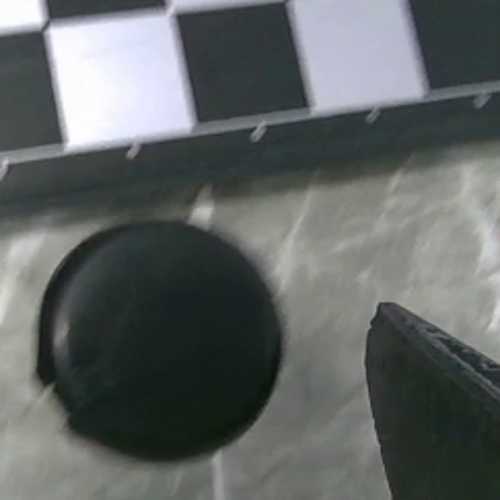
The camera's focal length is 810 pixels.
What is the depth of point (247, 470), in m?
0.23
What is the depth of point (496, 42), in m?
0.24
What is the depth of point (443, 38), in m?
0.24
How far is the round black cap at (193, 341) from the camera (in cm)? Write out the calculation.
True size ≈ 3.9 cm
Edges: (40, 341), (280, 341)
Size in the image = 280 − 40 = 240 px
Distance = focal length × true size / size in the image = 810 × 3.9 / 240 = 13.2 cm
